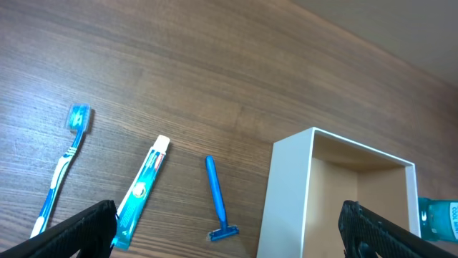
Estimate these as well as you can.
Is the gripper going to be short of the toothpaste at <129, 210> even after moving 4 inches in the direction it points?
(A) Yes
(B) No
(A)

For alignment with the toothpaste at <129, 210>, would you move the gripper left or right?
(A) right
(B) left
(B)

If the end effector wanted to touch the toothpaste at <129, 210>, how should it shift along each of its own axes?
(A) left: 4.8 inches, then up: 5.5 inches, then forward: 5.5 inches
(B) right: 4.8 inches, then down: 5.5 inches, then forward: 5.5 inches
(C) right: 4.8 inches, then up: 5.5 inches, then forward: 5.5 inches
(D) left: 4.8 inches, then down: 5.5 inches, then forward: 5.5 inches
(D)

